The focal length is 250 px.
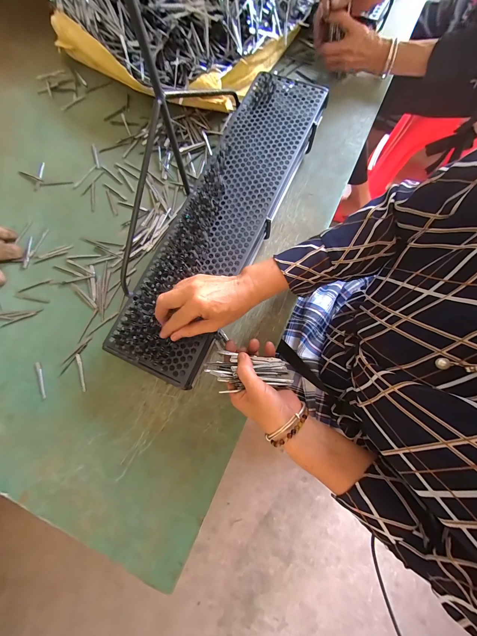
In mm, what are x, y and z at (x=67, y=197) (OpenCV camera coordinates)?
(-358, -254, 528)

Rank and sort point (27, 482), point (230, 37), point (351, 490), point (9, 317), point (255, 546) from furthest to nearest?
point (255, 546), point (230, 37), point (9, 317), point (27, 482), point (351, 490)

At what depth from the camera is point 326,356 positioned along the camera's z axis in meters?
0.42

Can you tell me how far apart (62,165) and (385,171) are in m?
1.06

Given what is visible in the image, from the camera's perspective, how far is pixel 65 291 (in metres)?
0.48

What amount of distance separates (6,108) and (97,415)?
0.76m

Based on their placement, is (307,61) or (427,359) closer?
(427,359)

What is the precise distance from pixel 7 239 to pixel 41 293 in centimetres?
13.9

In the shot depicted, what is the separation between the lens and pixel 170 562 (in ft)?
1.19

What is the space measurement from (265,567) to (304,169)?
1239 millimetres

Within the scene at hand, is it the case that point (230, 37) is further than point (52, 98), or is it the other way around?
point (52, 98)

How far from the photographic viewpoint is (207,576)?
879 mm

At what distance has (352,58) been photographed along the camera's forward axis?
21.26 inches

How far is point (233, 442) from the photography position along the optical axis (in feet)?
1.33

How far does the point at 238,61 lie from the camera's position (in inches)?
20.17

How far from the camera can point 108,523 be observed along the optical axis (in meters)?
0.38

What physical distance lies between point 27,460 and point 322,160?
77.8 centimetres

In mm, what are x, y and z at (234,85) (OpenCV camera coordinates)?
(-8, -505, 547)

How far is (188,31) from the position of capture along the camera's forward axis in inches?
20.46

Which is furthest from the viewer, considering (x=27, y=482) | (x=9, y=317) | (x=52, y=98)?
(x=52, y=98)

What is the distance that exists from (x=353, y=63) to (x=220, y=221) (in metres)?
0.50

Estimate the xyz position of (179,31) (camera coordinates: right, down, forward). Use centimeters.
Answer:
(-12.1, -58.5, 51.5)

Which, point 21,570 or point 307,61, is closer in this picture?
point 307,61
